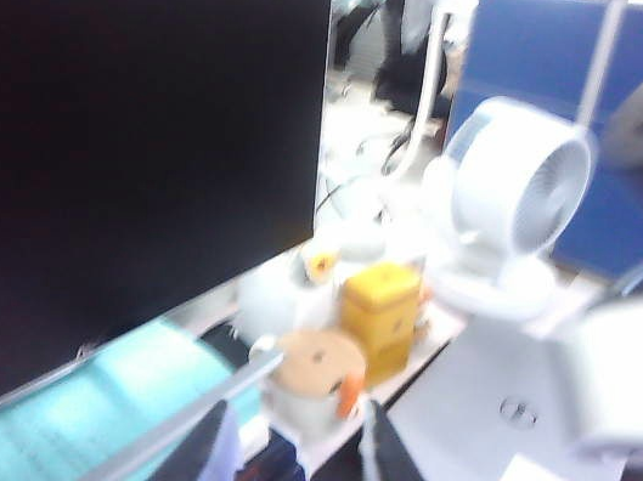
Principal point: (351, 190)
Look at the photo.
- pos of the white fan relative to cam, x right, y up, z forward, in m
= (0.207, 0.003, 0.748)
